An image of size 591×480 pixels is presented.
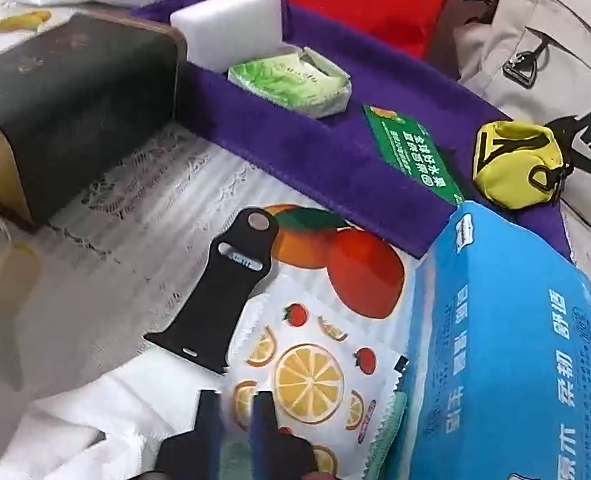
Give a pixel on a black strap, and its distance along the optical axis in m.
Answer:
(221, 286), 0.163 m

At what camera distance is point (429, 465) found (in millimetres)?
105

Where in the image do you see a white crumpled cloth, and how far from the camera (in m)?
(88, 432), 0.101 m

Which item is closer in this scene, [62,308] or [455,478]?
[455,478]

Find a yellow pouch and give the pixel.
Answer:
(520,166)

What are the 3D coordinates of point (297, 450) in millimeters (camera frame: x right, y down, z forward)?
(2, 50, 90)

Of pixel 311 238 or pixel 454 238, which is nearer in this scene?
pixel 454 238

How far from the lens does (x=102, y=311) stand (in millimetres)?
149

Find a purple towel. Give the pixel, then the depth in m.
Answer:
(327, 140), 0.207 m

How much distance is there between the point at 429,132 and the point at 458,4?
232 mm

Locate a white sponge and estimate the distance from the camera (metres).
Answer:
[228,20], 0.248 metres

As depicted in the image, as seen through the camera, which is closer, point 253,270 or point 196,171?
point 253,270

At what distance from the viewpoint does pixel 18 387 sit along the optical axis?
117 millimetres

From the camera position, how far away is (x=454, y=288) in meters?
0.151

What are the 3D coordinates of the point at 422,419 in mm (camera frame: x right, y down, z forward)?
(46, 60, 127)

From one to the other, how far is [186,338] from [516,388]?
0.114m

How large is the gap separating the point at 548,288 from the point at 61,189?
21.6 cm

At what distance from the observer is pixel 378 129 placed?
0.943 ft

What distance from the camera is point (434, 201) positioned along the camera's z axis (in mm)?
199

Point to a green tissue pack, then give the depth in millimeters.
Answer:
[294,77], 263 millimeters

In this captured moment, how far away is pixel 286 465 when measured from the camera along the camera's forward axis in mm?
83

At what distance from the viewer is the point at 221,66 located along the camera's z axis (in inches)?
10.67

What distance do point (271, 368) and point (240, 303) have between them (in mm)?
35
